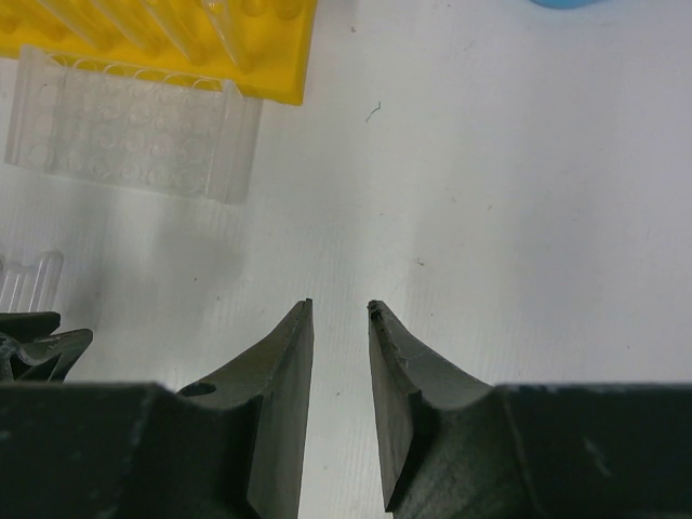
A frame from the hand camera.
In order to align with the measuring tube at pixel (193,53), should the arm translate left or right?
left
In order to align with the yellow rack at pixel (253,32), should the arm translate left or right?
left
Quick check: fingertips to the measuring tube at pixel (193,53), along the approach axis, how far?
approximately 7.6 in
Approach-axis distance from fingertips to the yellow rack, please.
approximately 8.4 in
